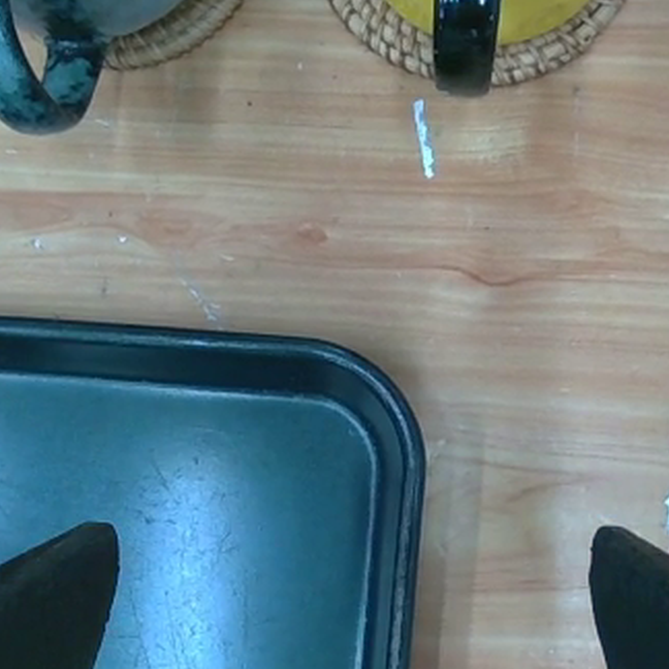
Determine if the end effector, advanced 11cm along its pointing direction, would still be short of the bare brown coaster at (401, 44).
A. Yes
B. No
A. Yes
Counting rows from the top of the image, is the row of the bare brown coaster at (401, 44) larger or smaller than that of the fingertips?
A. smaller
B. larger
A. smaller
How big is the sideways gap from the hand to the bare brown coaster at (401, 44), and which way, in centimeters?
1.2cm to the right.
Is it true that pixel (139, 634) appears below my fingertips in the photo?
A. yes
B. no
A. yes
